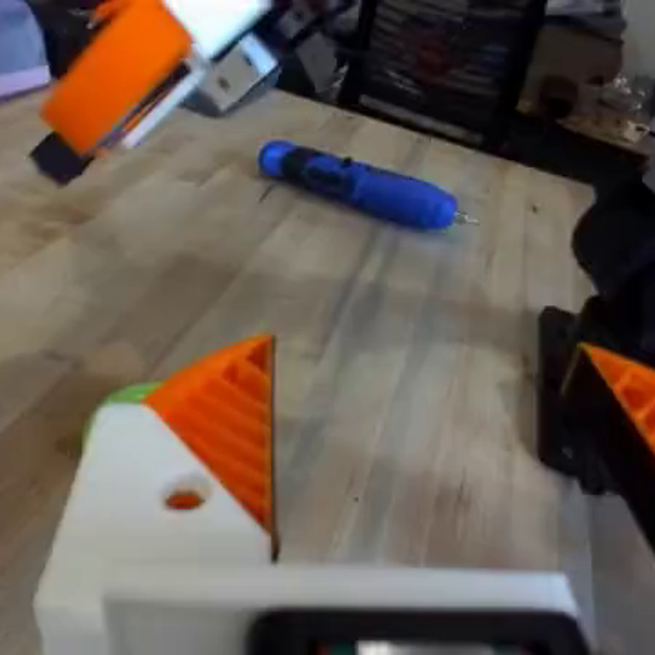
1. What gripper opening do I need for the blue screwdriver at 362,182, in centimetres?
~4.7 cm
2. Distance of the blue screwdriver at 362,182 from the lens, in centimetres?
~66.5 cm
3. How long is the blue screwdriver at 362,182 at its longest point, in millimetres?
~238 mm
